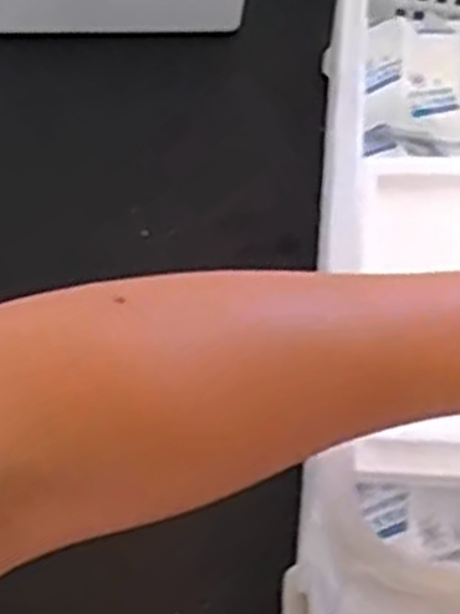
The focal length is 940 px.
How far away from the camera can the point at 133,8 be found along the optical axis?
83.5 cm

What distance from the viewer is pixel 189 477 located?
27.6 cm

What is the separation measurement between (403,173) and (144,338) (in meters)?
0.441

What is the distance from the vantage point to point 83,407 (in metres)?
0.240

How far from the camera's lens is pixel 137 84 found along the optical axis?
88.7cm

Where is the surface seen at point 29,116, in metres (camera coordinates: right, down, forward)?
(-0.196, -0.186, 0.888)

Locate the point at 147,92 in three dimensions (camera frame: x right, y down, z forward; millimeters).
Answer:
(-81, -209, 891)

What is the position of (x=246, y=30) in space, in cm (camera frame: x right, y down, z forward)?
(1.6, -26.1, 86.4)

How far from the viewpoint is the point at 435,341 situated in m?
0.314

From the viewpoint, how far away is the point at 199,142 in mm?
919

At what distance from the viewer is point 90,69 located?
873 millimetres

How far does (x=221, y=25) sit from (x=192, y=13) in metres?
0.032

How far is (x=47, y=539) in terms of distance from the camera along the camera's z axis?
0.860 ft

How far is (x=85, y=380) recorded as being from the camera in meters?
0.244
